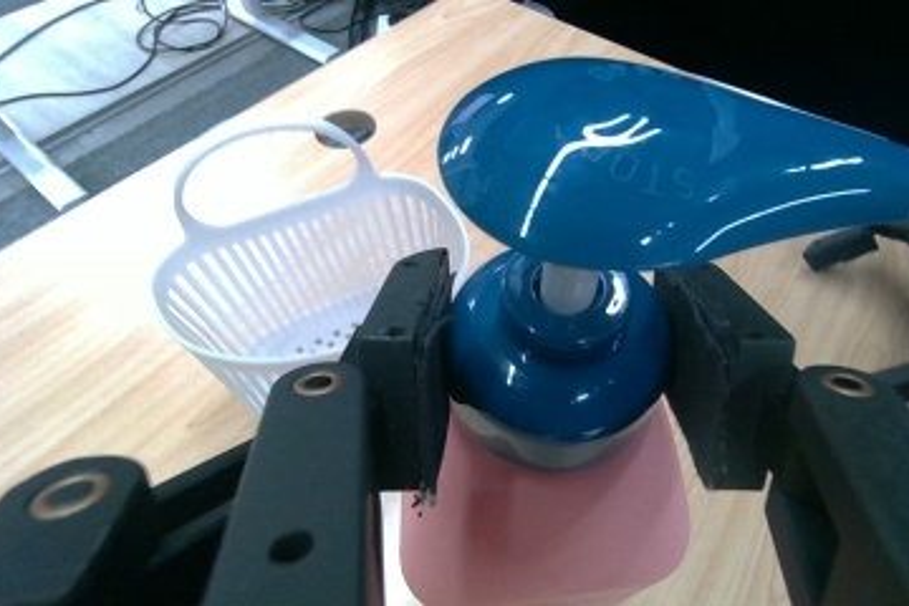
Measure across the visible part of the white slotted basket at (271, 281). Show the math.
True size ≈ 12.2 cm
Edge pixels: (162, 322), (388, 174)
Size in the image = sqrt((388 - 162)^2 + (322 - 174)^2) = 270 px
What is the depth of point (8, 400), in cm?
30.8
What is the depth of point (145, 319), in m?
0.340
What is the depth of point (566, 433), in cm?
8.0
